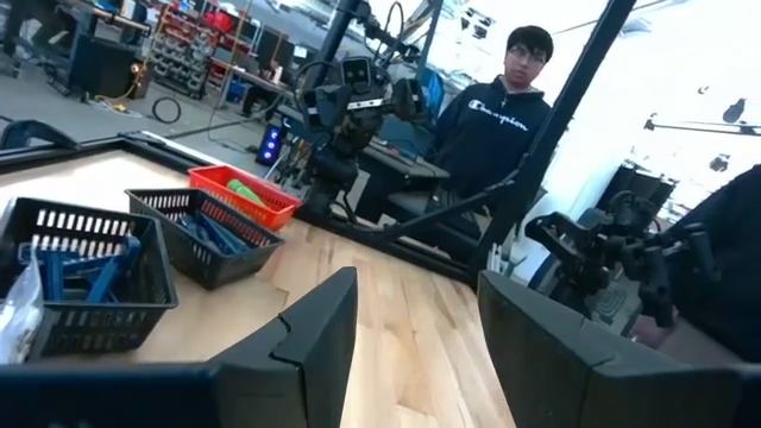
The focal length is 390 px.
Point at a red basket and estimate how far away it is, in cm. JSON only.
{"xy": [209, 177], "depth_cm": 71.7}
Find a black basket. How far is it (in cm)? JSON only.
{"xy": [212, 268], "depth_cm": 47.6}
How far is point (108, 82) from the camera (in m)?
3.273
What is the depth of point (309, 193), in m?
0.850
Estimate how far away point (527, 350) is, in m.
0.077
